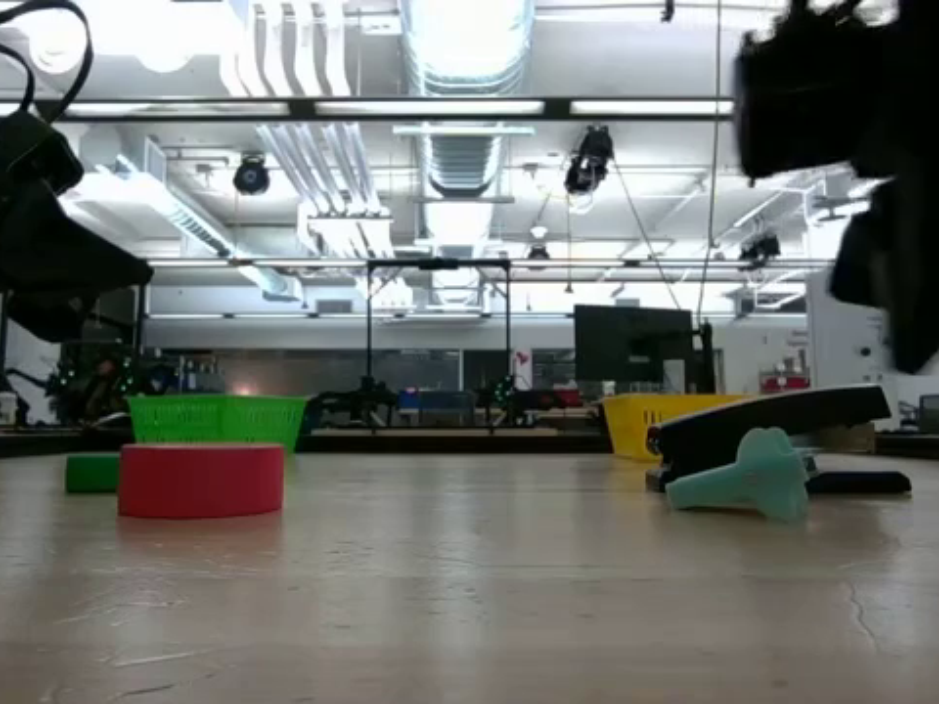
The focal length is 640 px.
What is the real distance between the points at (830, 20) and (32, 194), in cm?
40.9
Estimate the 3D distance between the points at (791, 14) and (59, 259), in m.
0.392
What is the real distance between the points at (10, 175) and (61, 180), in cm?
3.9
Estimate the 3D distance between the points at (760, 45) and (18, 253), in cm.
39.5
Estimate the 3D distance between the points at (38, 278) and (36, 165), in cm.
8.8
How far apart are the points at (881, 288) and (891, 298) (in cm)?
1.3
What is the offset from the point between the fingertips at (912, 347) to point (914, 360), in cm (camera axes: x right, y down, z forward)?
0.7, 0.4, 0.9
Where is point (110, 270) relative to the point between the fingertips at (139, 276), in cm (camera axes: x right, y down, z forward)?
-1.3, -0.2, -1.0
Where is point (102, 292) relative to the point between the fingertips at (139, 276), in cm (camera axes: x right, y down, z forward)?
-2.5, 1.0, 0.3
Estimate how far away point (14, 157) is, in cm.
39.7
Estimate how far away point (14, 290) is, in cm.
41.6
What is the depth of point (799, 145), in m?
0.268
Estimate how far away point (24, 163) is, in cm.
40.7
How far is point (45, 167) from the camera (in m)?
0.422
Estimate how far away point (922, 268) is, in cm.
19.3
